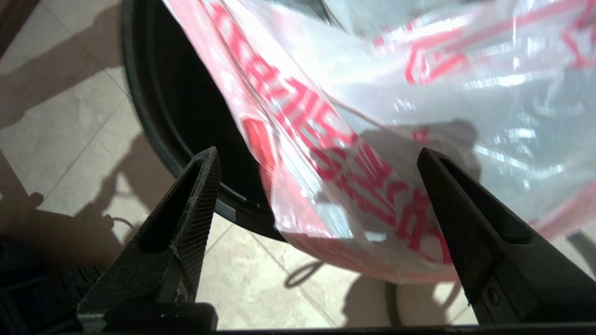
**Compute the norm of the vector from pixel (x=74, y=36) to pixel (x=145, y=193). Use mm.**
A string stretched from pixel (x=74, y=36) to pixel (x=145, y=193) would measure 352mm.

**the depth at pixel (x=36, y=114) (mm)?**
From where the picture was taken, pixel (x=36, y=114) is about 585mm away.

**What is the depth value of pixel (x=74, y=36) (mm)?**
From the lens, pixel (x=74, y=36) is about 580mm away.

**which of pixel (x=145, y=193) and pixel (x=337, y=286) does the camera see from farther away**
Between pixel (x=145, y=193) and pixel (x=337, y=286), the object deeper in the scene is pixel (x=145, y=193).

